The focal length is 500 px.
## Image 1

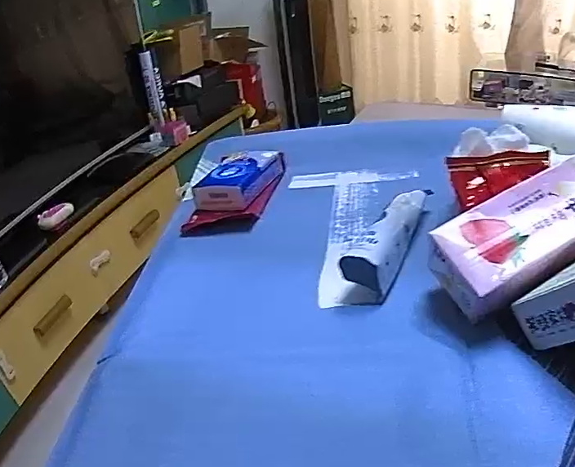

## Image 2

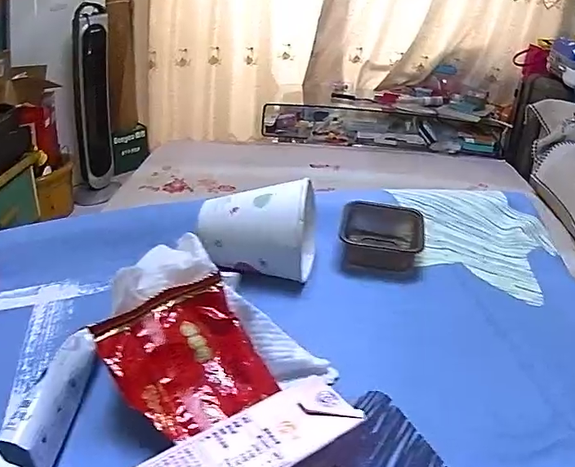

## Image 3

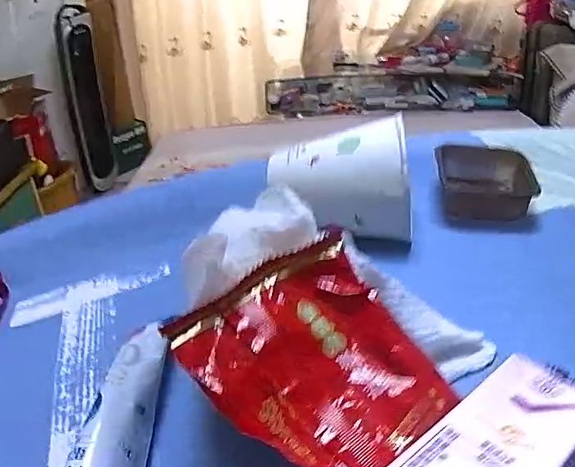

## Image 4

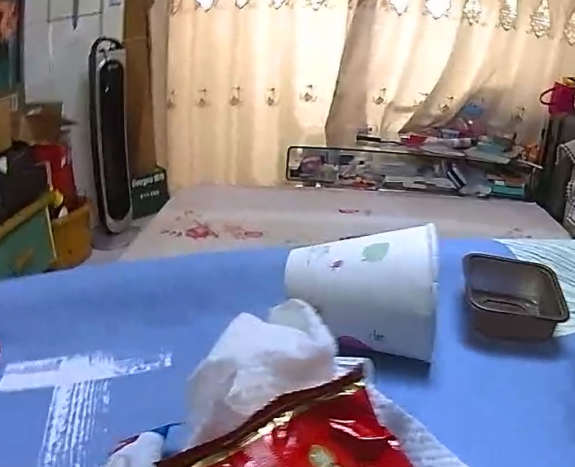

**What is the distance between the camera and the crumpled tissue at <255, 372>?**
17.0 cm

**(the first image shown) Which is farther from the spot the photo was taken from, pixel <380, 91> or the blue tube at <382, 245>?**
Pixel <380, 91>

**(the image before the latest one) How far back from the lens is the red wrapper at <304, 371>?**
18.1 cm

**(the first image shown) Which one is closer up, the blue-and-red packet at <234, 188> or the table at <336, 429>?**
The table

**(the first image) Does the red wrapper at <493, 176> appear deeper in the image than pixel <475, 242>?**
Yes

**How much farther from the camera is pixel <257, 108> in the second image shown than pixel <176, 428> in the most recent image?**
262.8 cm

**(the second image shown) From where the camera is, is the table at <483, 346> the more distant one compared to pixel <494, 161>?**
No

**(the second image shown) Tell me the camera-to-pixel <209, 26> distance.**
267.6 cm

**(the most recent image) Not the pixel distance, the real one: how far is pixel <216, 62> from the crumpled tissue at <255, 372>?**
272.5 cm

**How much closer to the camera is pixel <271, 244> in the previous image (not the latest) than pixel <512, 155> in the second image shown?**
218.5 cm

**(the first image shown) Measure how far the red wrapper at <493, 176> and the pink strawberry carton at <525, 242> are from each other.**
7.2 cm

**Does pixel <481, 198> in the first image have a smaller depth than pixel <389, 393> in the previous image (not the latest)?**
No

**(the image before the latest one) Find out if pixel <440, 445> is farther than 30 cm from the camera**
No

